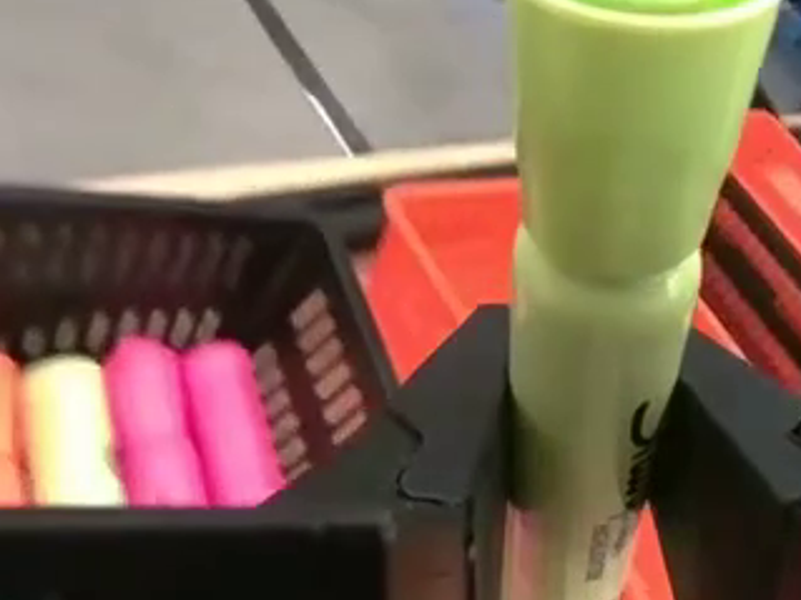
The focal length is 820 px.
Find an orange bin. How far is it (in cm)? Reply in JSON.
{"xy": [478, 209], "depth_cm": 26.4}
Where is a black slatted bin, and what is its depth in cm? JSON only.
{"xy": [41, 272], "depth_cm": 17.7}
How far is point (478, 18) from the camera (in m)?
2.587
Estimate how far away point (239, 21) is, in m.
1.858
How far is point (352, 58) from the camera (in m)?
2.018
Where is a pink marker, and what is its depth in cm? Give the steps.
Location: (232, 433)
Endpoints: (191, 435), (264, 415)
Apparent size = sqrt((264 - 191)**2 + (435 - 415)**2) = 76 px
True size ~ 1.7 cm
Depth = focal length * true size / apparent size = 820 * 1.7 / 76 = 18.3 cm
